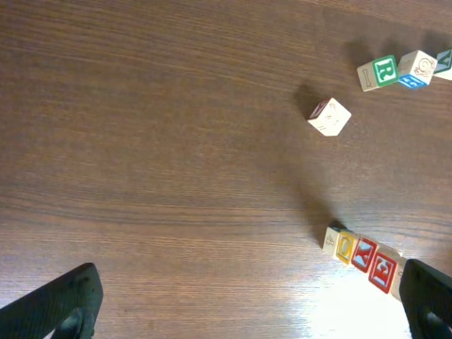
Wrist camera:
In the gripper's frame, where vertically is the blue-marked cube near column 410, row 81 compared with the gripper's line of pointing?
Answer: 7 mm up relative to the gripper axis.
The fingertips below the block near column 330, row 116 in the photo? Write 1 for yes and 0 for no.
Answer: 1.
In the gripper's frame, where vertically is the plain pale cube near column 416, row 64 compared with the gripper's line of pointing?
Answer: 28 mm up relative to the gripper axis.
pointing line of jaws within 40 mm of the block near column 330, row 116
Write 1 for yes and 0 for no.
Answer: 0
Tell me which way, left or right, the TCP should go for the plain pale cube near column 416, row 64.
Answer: Looks like right.
